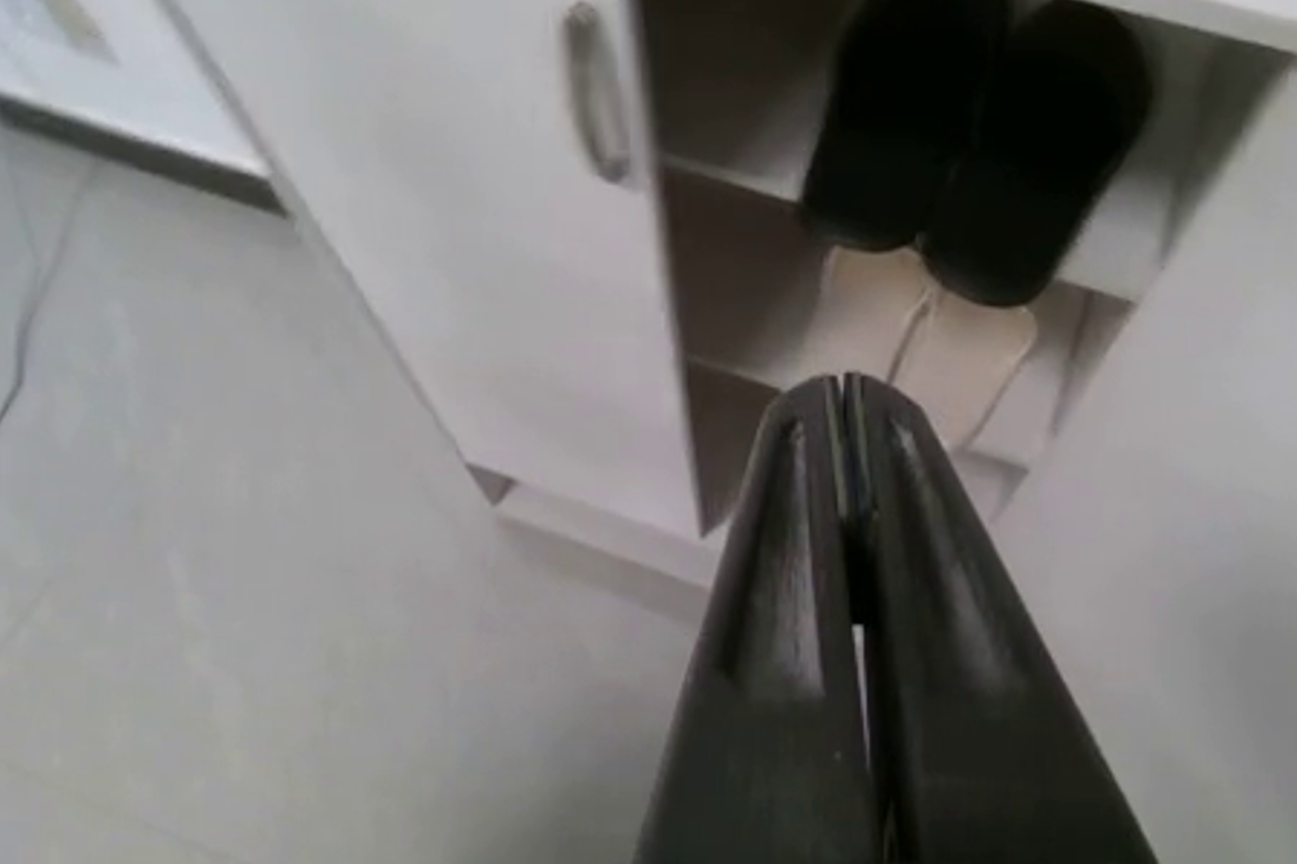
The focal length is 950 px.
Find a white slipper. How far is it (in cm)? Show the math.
Location: (969, 345)
Opposite edges: (913, 331), (1003, 388)
Size in pixels = √((1003 - 913)² + (388 - 331)²) = 107 px
Physical size ≈ 8.9 cm
Depth = focal length × physical size / size in pixels = 950 × 8.9 / 107 = 79.0 cm
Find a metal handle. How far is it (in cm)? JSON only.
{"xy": [584, 33], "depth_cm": 43.3}
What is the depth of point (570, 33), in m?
0.433
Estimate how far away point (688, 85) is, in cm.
62.3
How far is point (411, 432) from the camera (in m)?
1.206
